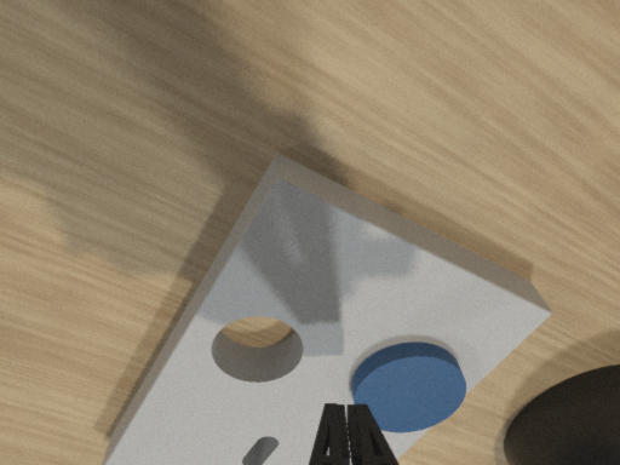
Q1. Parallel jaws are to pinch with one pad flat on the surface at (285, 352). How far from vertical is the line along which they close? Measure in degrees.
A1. 90 deg

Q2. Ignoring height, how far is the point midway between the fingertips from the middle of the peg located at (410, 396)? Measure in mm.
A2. 34 millimetres

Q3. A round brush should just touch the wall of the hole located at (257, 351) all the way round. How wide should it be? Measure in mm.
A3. 33 millimetres

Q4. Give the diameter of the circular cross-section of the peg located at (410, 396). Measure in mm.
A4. 42 millimetres

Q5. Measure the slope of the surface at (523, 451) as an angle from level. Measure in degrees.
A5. 90 deg

